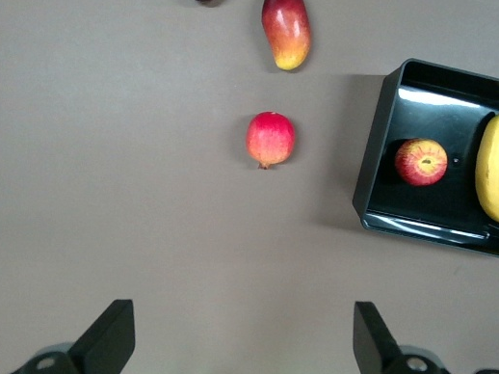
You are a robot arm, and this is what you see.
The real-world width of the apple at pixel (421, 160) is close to 3 inches.
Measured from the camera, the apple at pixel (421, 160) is 22 inches away.
